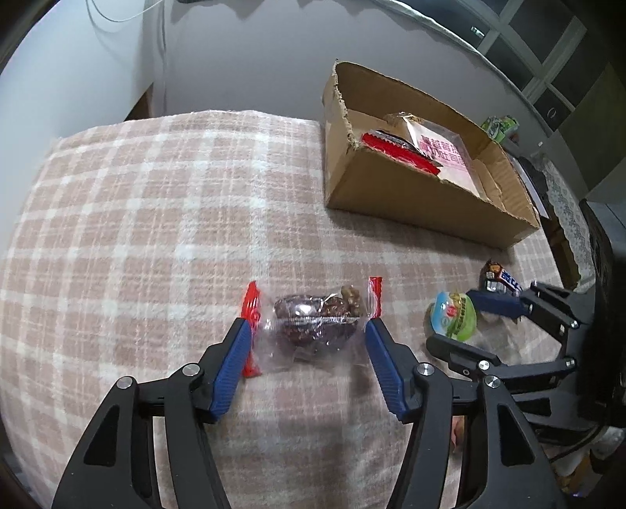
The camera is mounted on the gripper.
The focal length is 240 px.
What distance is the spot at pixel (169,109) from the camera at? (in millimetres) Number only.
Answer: 503
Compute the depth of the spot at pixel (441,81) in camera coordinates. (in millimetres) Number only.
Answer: 500
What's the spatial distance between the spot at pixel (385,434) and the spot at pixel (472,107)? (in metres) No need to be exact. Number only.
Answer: 0.96
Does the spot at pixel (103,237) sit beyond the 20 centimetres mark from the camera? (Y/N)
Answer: N
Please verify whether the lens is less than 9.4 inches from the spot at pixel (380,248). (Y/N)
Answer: Y
